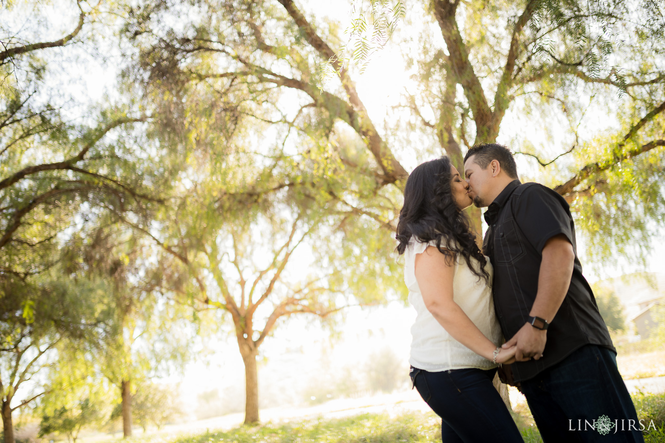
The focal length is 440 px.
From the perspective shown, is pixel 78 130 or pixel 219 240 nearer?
pixel 78 130

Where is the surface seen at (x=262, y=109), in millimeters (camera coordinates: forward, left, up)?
(6812, 1082, 1736)

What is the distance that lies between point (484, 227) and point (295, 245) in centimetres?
611

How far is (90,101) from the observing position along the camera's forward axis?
605cm

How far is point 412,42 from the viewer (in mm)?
4758

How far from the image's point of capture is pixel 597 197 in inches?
255

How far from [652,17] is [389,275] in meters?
5.49

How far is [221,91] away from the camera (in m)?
6.04

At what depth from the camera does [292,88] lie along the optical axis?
259 inches

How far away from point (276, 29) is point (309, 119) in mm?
1311

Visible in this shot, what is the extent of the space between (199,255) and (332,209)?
4432mm

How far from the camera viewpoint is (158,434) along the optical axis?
13.1 metres

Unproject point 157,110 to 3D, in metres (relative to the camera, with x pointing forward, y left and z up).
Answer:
(5.75, 2.29, 1.46)

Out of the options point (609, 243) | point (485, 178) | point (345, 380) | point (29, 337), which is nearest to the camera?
point (485, 178)

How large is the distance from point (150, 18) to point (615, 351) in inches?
223

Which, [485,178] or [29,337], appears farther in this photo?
[29,337]

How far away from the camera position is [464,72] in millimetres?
4680

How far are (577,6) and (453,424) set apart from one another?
344 centimetres

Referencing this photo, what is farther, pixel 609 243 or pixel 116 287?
pixel 116 287

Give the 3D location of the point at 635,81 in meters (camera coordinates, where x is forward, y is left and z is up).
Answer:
(4.16, -2.88, 1.32)

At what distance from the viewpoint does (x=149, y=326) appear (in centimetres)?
1250

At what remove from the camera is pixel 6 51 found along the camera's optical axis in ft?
16.0

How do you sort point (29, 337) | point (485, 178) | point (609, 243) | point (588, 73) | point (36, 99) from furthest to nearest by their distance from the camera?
point (29, 337)
point (609, 243)
point (36, 99)
point (588, 73)
point (485, 178)
